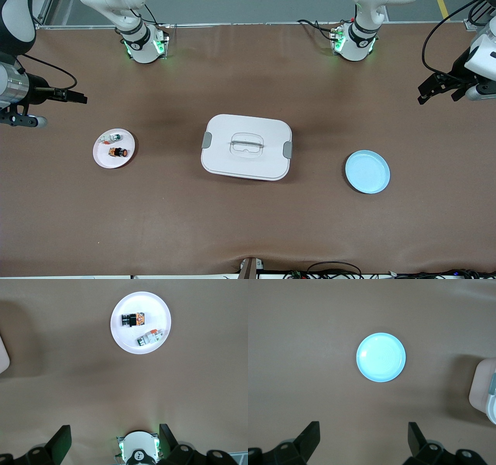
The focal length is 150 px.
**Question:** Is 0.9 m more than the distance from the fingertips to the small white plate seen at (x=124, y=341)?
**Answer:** yes

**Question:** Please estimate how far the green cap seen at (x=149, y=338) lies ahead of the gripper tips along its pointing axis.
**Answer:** 0.309 m

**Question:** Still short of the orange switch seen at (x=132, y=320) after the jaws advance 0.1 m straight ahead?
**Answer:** yes

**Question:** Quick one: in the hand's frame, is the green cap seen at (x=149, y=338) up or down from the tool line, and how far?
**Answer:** 0.130 m up

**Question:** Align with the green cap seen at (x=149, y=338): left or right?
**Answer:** right

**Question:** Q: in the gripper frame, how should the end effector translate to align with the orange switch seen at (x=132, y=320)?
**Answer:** 0.036 m to the right / 0.181 m up

